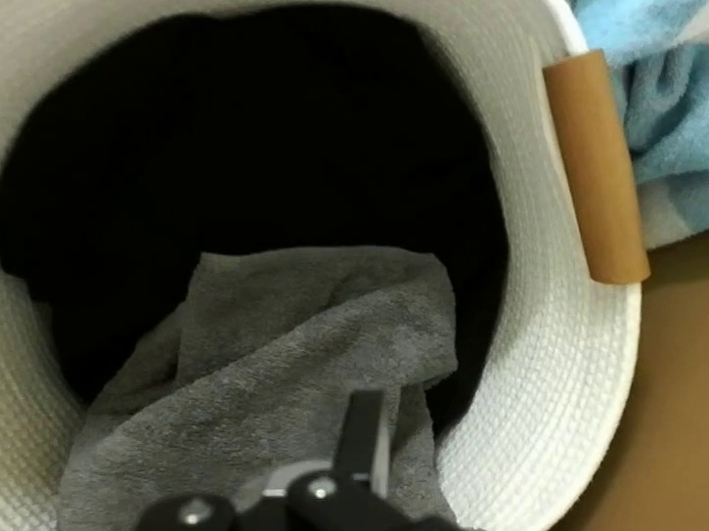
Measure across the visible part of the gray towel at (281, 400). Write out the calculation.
Actual span ≈ 24.5 cm
Opposite edges: (68, 460), (453, 352)
Span in pixels = √((453 − 68)² + (460 − 352)²) = 400 px
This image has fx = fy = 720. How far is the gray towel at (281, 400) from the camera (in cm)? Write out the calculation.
Depth = focal length × actual span / span in pixels = 720 × 24.5 / 400 = 44.1 cm
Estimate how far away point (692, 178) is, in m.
0.410
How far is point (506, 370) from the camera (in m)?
0.516
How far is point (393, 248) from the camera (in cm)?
49.8
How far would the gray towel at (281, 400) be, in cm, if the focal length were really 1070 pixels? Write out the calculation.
Depth = focal length × actual span / span in pixels = 1070 × 24.5 / 400 = 65.5 cm
